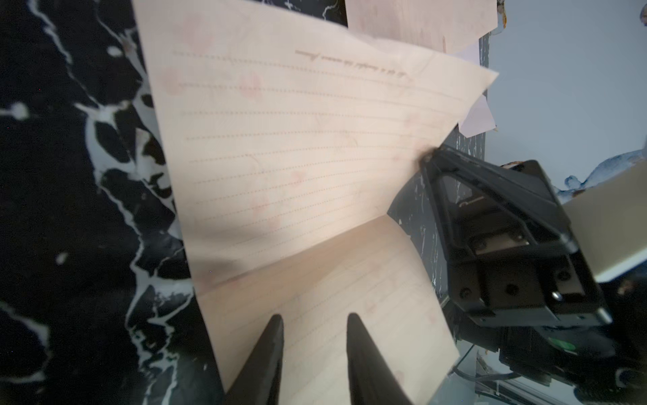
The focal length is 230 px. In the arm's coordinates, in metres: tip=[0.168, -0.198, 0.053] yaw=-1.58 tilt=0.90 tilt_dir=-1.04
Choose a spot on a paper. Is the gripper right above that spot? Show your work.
Paper: pixel (405, 20)
Going straight down, the gripper lands at: (293, 312)
Gap right in the picture ~ 0.161 m
Gap up in the picture ~ 0.205 m
Picture right, in the arm's axes = (cos(yaw), sin(yaw)) = (cos(-1.58), sin(-1.58)) = (-0.009, -1.000)
Picture up, in the arm's axes = (-sin(yaw), cos(yaw)) = (1.000, -0.009)
Move = gap right * picture right + gap up * picture up = 0.161 * (-0.009, -1.000) + 0.205 * (1.000, -0.009) = (0.204, -0.163) m
Target = tip + move = (0.168, -0.198) + (0.204, -0.163) = (0.372, -0.361) m
Distance to move = sqrt(0.204**2 + (-0.163)**2) = 0.261 m
Lined up (within 0.02 m)? 0.261 >= 0.02, so no
